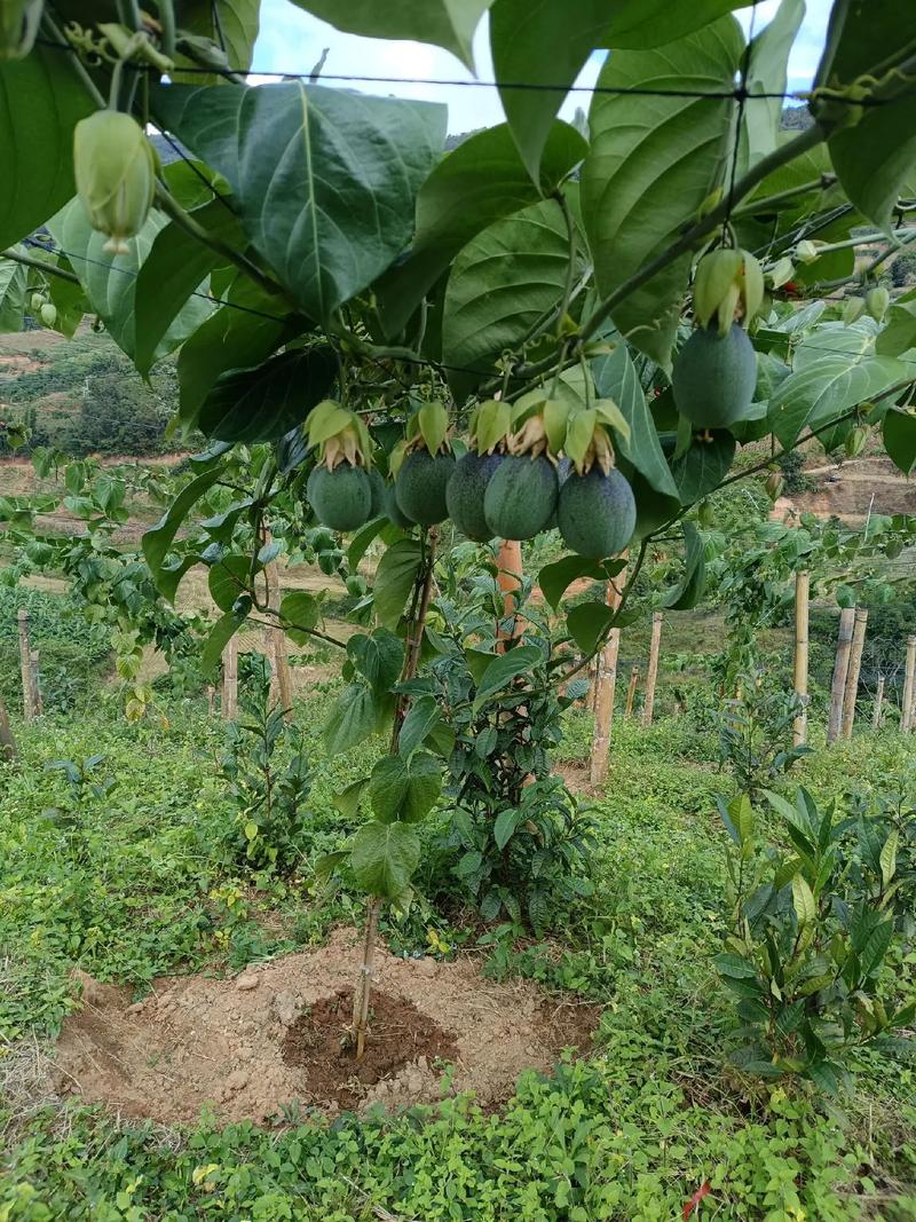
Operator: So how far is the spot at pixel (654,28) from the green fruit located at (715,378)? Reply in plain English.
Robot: Somewhere around 8.5 inches.
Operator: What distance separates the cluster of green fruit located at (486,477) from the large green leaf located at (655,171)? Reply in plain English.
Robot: About 9.6 inches apart.
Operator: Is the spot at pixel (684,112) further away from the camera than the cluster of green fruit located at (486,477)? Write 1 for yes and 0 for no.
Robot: 0
